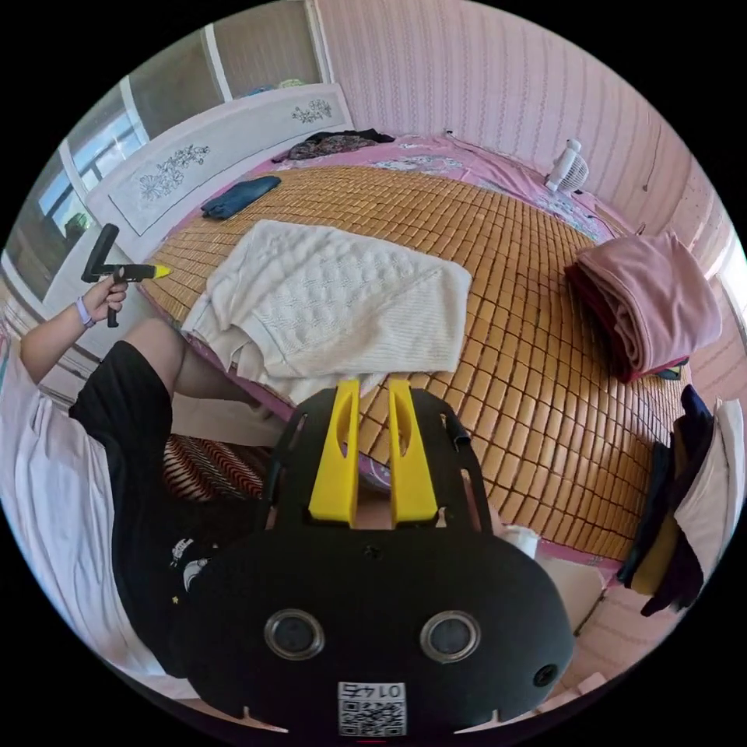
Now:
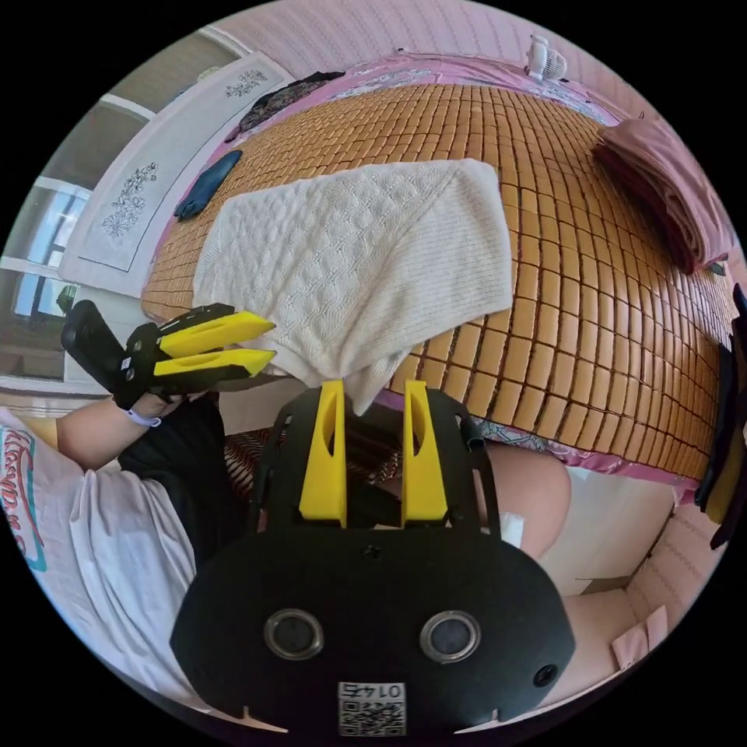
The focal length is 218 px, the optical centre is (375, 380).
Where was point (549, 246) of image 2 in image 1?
[490, 351]
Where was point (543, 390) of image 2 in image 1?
hidden
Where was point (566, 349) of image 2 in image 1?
[481, 434]
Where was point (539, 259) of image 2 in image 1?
[478, 360]
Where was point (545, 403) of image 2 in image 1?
hidden
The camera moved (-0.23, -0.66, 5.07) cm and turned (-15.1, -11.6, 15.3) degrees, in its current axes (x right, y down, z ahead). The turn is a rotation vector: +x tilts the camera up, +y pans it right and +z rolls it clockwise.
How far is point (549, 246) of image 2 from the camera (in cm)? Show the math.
In image 1: (490, 351)
Lens distortion: too large to triangulate
Depth by eye ≈ 15.0 cm
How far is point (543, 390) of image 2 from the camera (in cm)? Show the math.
In image 1: hidden, so can't triangulate
Depth by eye ≈ 15.6 cm
